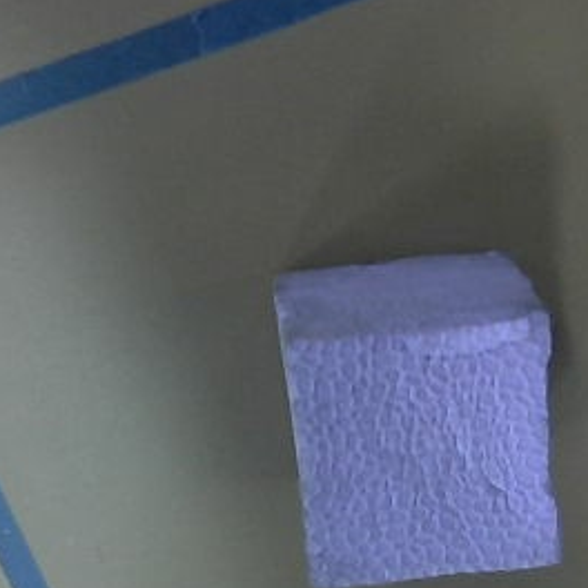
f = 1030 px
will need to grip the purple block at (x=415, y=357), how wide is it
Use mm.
about 52 mm
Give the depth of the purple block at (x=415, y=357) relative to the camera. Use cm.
about 20.8 cm
